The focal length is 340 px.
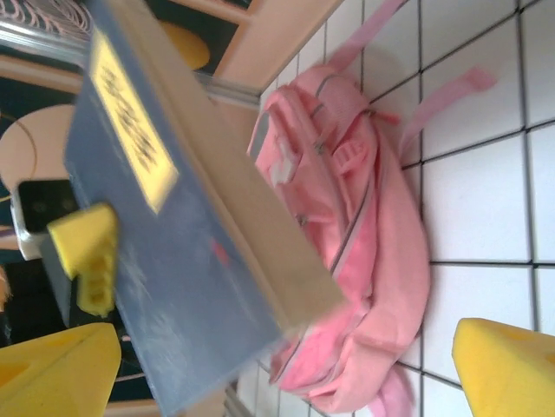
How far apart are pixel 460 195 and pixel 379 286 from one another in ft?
0.352

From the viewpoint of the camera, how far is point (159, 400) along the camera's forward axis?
7.02 inches

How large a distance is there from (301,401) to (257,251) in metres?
0.465

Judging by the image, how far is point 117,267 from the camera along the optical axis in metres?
0.194

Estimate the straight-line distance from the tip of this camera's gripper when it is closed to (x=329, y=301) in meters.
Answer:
0.028

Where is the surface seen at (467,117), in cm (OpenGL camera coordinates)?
(16.9, 8.4, -30.1)

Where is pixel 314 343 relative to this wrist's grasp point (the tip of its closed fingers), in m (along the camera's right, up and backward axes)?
(0.034, -0.094, -0.241)

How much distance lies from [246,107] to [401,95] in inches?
23.06

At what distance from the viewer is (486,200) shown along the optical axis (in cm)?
27.7

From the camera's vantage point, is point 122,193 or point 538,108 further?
point 538,108

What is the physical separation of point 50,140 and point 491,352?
2.813 feet

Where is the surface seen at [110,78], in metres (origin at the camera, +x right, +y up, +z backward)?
(-0.082, 0.066, -0.167)

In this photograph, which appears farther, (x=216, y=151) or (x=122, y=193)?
(x=122, y=193)

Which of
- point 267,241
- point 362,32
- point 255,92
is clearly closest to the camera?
point 267,241

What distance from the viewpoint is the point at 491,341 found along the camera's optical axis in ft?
0.250

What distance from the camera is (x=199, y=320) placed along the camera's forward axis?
136 millimetres

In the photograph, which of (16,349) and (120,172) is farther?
(120,172)

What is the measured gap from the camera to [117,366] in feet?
0.310

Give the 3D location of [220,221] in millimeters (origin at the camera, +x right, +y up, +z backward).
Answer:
(-19, -3, -117)

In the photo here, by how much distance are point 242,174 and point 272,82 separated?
0.708 meters

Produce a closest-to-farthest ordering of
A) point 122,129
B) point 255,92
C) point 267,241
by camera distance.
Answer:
point 267,241 < point 122,129 < point 255,92

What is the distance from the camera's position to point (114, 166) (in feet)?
0.585

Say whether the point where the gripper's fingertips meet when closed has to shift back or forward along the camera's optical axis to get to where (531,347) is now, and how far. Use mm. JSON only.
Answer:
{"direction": "back", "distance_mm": 22}

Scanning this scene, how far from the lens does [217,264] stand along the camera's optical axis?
122 millimetres

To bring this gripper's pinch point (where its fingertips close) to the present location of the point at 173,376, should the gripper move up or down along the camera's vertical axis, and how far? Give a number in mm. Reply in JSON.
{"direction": "down", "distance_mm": 44}

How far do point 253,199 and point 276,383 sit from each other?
0.332 m

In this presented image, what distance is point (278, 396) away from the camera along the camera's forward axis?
1.849 ft
